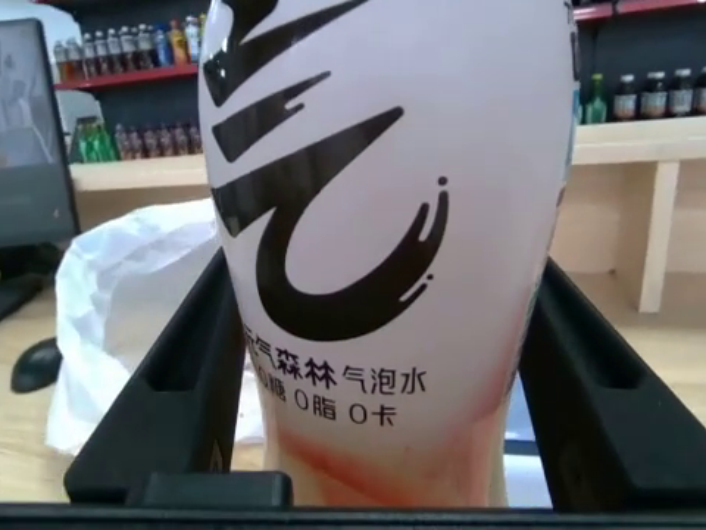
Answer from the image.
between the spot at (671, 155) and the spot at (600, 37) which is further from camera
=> the spot at (600, 37)
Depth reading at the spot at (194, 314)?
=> 0.096 meters
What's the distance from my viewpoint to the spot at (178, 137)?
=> 2.129 meters
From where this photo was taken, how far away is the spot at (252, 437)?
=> 0.364 meters
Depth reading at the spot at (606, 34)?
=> 1.765 meters
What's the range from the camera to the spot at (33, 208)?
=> 0.632 meters
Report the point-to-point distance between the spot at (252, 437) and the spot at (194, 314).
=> 0.298 meters
